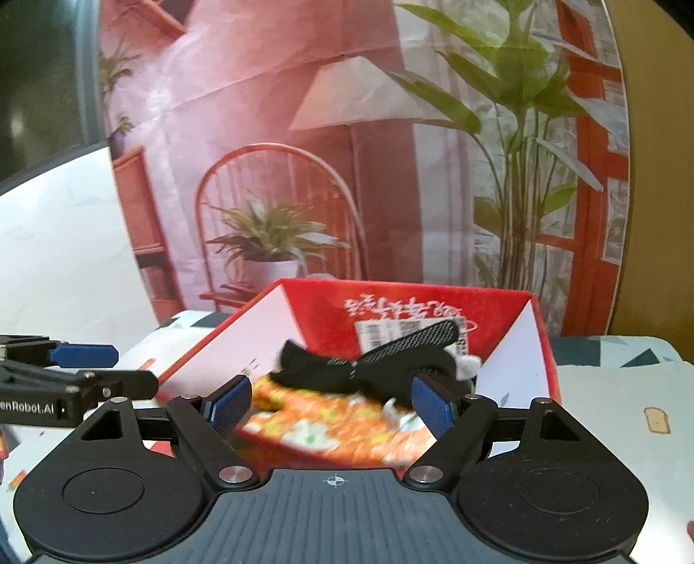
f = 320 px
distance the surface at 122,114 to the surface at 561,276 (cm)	113.9
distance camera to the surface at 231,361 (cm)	32.9
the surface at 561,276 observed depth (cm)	47.8
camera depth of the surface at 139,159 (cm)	70.8
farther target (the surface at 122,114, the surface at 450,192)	surface at 122,114
